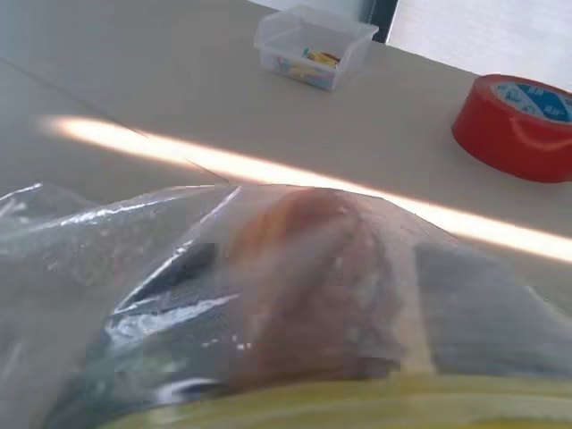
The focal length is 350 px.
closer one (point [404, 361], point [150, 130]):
point [404, 361]
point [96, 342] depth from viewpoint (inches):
6
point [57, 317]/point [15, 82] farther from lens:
point [15, 82]
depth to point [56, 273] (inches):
7
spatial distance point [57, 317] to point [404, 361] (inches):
6
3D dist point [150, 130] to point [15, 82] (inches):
5
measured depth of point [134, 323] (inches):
6
